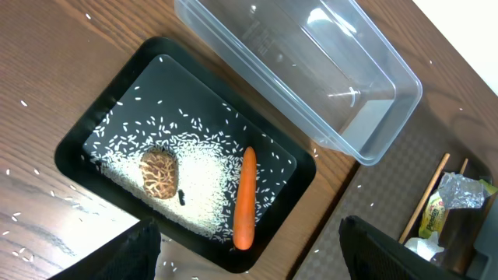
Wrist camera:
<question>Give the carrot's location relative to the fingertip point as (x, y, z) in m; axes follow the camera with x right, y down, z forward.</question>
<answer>(-0.007, 0.067, 0.244)</answer>
